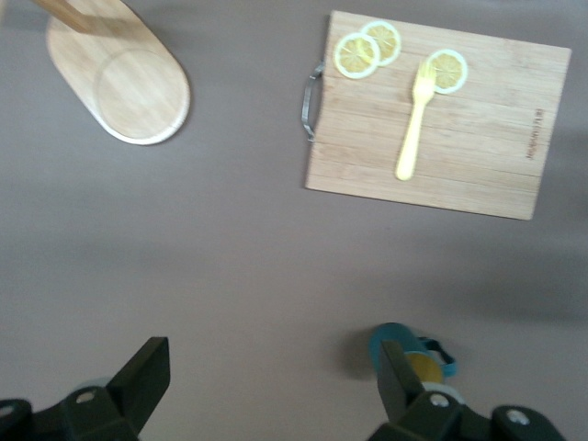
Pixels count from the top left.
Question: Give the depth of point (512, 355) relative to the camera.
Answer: ~21.9 in.

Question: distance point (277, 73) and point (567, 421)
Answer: ~27.9 in.

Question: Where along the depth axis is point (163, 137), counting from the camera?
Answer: ~19.5 in.

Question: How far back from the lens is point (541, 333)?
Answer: ~21.8 in.

